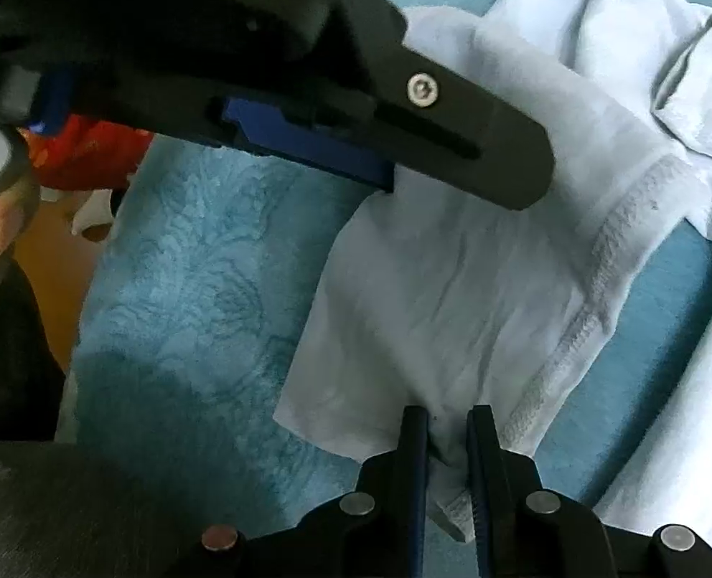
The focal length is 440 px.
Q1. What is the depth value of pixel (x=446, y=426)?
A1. 4.1 inches

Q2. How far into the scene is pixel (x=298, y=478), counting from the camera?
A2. 4.9 inches

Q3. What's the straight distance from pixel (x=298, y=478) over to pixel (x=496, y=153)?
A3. 4.2 inches

